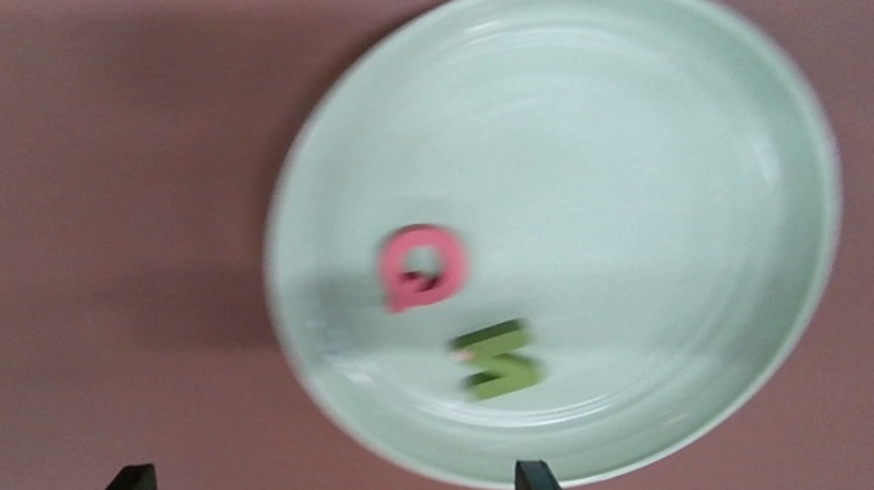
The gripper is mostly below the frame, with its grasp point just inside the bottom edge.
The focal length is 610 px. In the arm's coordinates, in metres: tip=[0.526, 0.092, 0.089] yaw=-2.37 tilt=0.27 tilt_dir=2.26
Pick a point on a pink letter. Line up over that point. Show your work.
Pink letter: pixel (409, 288)
Where the gripper would land: (351, 322)
Error right in the picture ≈ 0.023 m
Error up in the picture ≈ 0.015 m
Picture right, in the arm's axes = (cos(yaw), sin(yaw)) = (cos(-2.37), sin(-2.37)) = (-0.717, -0.697)
Picture up, in the arm's axes = (-sin(yaw), cos(yaw)) = (0.697, -0.717)
Move = error right × picture right + error up × picture up = 0.023 × (-0.717, -0.697) + 0.015 × (0.697, -0.717) = (-0.006, -0.027) m
Goal = tip + move = (0.526, 0.092) + (-0.006, -0.027) = (0.520, 0.065) m
Length of the move = √((-0.006)² + (-0.027)²) = 0.028 m
Lined up to begin with (within 0.02 m)? 0.028 ≥ 0.02, so no
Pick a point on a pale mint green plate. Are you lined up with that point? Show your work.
Pale mint green plate: pixel (621, 147)
Where the gripper would land: (351, 322)
Error right in the picture ≈ 0.100 m
Error up in the picture ≈ 0.069 m
Picture right, in the arm's axes = (cos(yaw), sin(yaw)) = (cos(-2.37), sin(-2.37)) = (-0.717, -0.697)
Picture up, in the arm's axes = (-sin(yaw), cos(yaw)) = (0.697, -0.717)
Move = error right × picture right + error up × picture up = 0.100 × (-0.717, -0.697) + 0.069 × (0.697, -0.717) = (-0.024, -0.119) m
Goal = tip + move = (0.526, 0.092) + (-0.024, -0.119) = (0.502, -0.027) m
Length of the move = √((-0.024)² + (-0.119)²) = 0.121 m
Lined up (within 0.02 m)? 0.121 ≥ 0.02, so no
